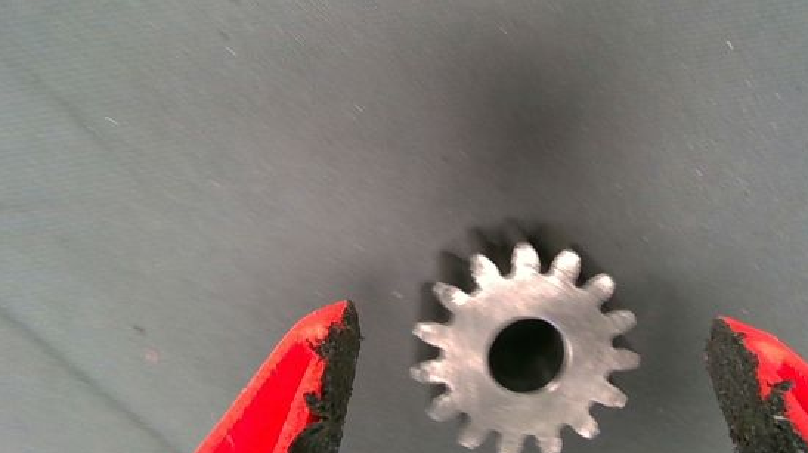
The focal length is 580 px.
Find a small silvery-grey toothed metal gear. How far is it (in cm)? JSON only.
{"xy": [528, 357], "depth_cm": 11.7}
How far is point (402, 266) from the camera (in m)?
0.125
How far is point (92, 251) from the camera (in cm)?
11.9
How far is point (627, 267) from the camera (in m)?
0.129
